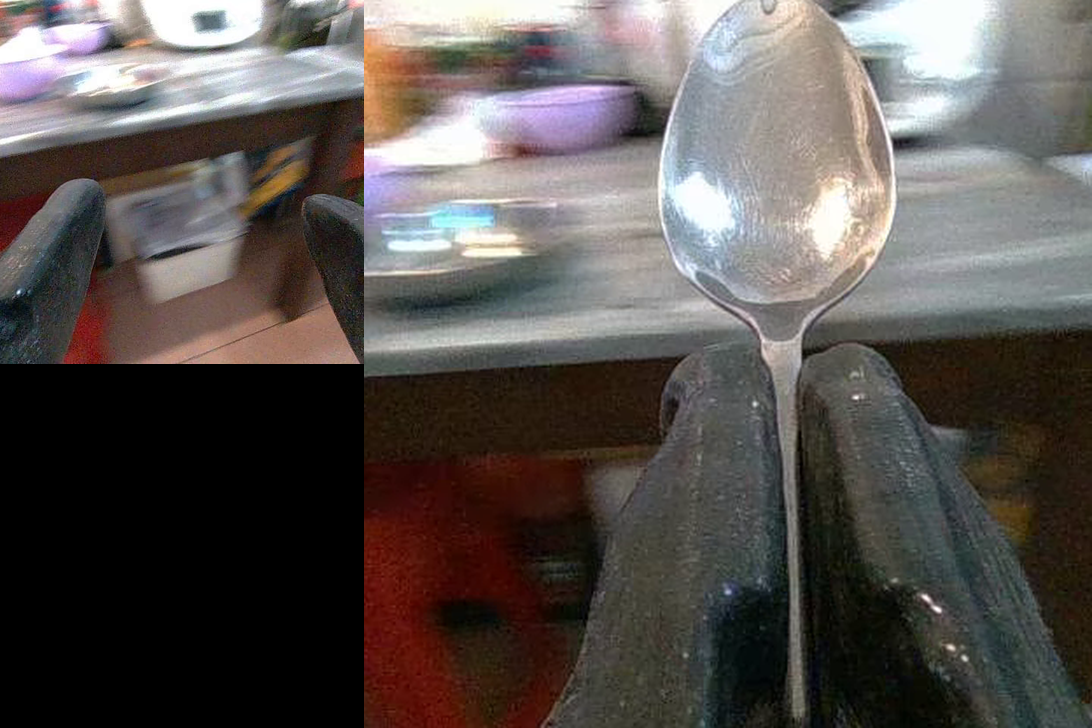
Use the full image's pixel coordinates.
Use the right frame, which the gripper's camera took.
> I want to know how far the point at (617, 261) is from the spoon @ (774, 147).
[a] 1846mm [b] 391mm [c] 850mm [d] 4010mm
[b] 391mm
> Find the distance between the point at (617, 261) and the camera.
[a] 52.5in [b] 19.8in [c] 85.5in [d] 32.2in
[b] 19.8in
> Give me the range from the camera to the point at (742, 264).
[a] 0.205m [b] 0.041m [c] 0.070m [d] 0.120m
[d] 0.120m
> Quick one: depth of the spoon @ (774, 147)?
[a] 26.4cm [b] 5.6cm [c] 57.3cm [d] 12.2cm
[d] 12.2cm
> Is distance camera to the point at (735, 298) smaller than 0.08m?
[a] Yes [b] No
[b] No
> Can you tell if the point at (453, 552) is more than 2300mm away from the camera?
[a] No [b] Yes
[a] No
